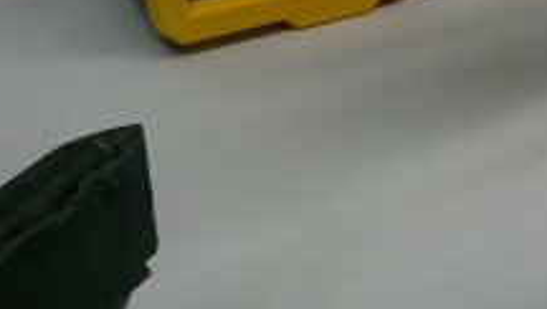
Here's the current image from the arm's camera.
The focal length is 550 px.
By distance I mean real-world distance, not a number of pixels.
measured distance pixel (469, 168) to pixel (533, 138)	3.9 centimeters
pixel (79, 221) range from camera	7.6 centimeters
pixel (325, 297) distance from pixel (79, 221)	12.1 centimeters
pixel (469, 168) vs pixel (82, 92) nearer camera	pixel (469, 168)
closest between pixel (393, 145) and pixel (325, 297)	pixel (325, 297)
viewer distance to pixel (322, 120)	25.5 centimeters
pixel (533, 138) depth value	23.4 centimeters
